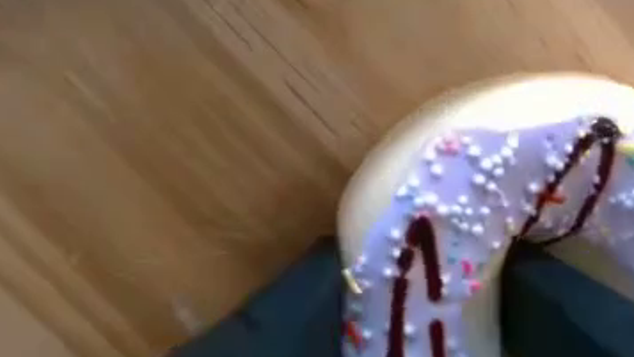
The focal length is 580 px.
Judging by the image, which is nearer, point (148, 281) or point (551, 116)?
point (551, 116)

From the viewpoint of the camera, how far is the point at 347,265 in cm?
8.9

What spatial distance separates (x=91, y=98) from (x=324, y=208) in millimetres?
45

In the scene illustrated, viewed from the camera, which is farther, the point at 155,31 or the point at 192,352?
the point at 155,31

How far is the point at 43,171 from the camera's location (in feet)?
0.342

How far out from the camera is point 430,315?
0.288ft

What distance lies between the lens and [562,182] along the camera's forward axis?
0.084 metres

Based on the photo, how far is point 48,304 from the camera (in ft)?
0.356

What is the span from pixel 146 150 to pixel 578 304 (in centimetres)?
7.5

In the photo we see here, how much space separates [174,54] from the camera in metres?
0.102

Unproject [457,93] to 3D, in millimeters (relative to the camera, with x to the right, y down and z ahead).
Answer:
(26, -16, 105)

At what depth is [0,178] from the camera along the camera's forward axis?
4.09 inches

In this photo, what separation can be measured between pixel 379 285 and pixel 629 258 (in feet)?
0.132

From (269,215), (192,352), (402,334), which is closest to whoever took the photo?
(192,352)

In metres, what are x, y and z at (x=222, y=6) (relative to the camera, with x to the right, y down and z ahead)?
(-0.016, -0.030, 0.101)

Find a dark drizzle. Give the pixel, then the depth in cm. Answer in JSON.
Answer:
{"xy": [558, 238], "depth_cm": 9.0}

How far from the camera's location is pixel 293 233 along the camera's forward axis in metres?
0.110

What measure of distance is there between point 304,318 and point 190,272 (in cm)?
4.2
